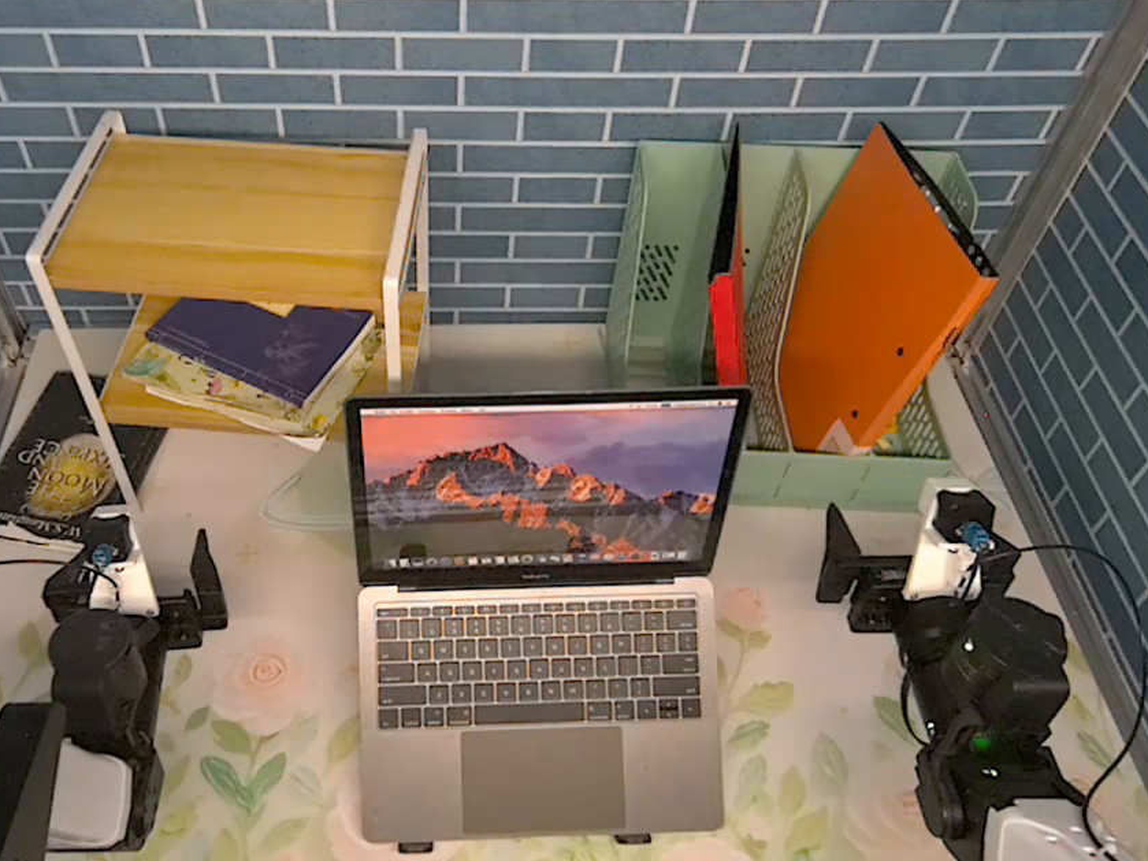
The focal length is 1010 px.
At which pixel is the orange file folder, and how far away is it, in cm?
(891, 266), 85.1 cm
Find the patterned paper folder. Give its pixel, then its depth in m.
(788, 218), 1.060 m
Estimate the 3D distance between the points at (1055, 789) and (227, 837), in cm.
62.3
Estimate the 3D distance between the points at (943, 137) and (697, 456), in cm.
54.4
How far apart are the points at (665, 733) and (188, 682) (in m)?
0.437
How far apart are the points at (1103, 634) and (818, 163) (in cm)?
56.4
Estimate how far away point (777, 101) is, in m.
1.027
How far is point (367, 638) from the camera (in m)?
0.852
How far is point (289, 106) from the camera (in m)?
1.031
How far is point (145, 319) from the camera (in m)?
1.015
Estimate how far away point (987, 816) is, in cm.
62.0
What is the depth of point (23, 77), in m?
1.008
